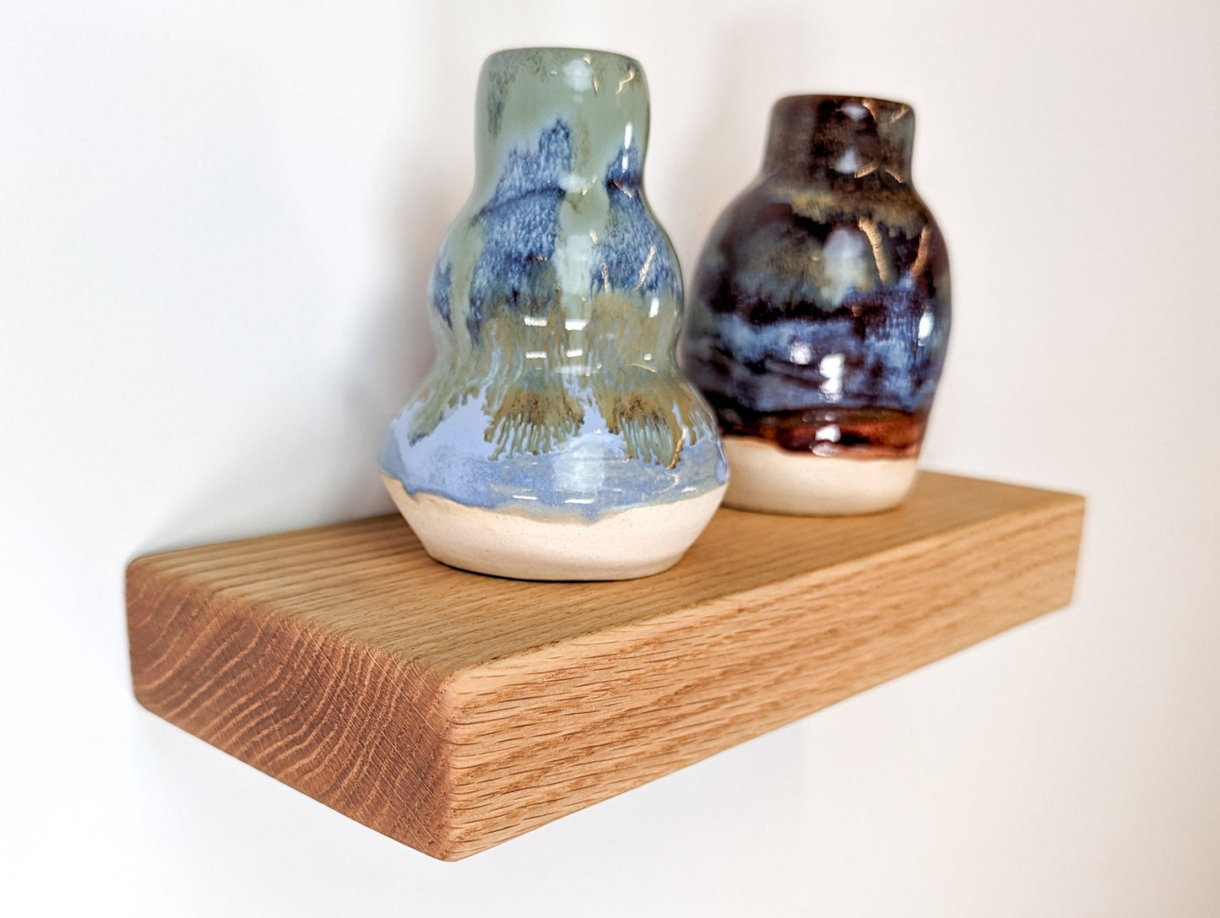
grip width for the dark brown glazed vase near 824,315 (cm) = 8.4
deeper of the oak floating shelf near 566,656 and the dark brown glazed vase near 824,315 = dark brown glazed vase
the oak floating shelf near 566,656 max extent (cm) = 24.5
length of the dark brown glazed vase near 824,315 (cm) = 13.3
